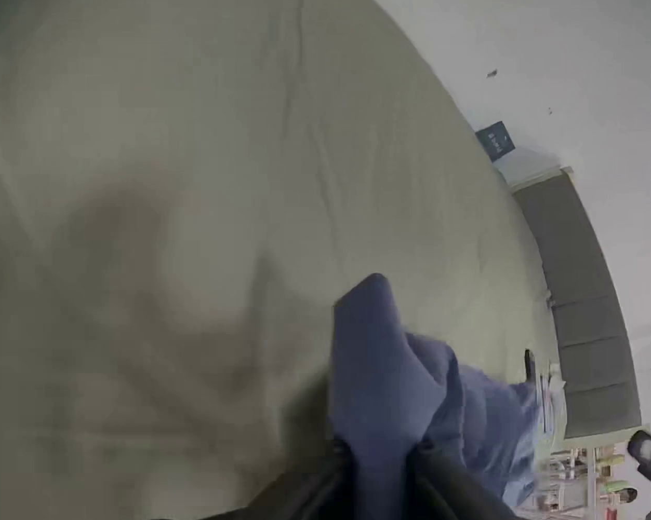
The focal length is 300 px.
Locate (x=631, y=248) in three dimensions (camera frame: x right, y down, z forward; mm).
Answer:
(2254, -213, 1389)

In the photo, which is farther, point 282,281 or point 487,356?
point 487,356

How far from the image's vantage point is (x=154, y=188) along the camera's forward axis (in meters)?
0.120

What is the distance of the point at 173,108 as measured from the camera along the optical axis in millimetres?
136

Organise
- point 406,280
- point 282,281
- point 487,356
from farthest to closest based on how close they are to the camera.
1. point 487,356
2. point 406,280
3. point 282,281

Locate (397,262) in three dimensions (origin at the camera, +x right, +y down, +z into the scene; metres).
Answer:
(0.059, 0.002, 0.240)

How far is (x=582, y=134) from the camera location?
917mm

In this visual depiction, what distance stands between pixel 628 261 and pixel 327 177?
9.072 ft

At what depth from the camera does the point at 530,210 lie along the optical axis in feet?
3.610

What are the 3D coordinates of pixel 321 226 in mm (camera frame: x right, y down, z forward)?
(-3, -22, 189)

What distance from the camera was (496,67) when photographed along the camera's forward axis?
828 mm

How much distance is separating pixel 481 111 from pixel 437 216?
988 mm

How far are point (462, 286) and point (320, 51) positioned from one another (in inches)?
12.51

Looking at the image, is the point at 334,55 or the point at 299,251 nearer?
the point at 299,251

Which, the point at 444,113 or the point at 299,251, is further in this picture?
the point at 444,113

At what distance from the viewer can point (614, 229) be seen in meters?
1.315

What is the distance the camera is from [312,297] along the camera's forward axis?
0.541ft

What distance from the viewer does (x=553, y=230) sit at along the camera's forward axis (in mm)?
978

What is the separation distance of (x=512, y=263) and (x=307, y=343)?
0.670 metres

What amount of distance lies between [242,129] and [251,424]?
15.9 centimetres

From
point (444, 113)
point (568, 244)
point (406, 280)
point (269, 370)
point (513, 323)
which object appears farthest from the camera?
point (568, 244)

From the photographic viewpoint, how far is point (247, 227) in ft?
0.492

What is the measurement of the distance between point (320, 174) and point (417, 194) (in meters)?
0.154
